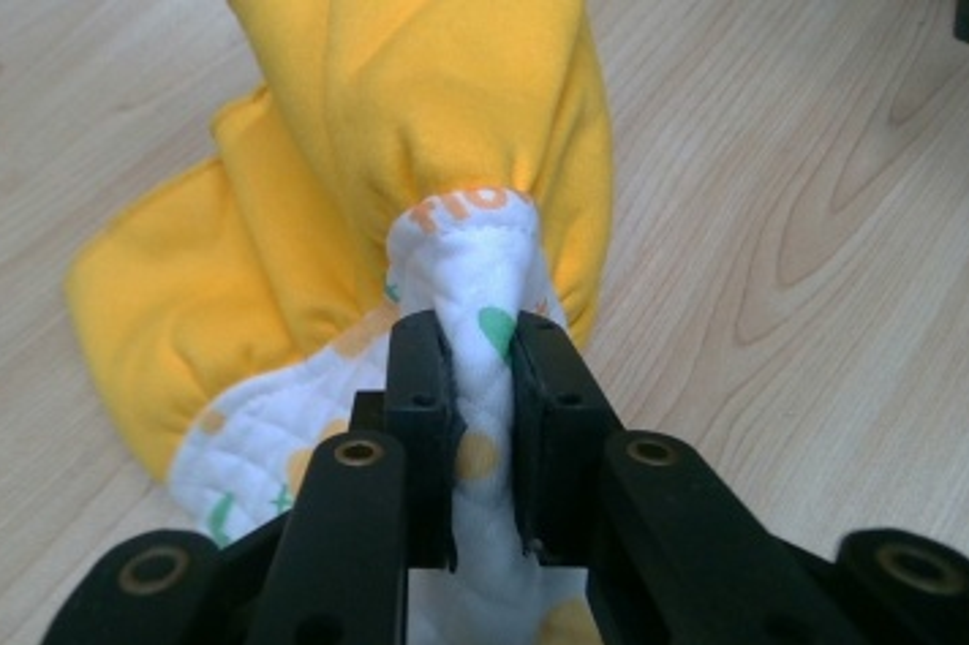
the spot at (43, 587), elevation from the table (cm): 0.0
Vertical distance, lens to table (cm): 18.5
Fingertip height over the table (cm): 7.5
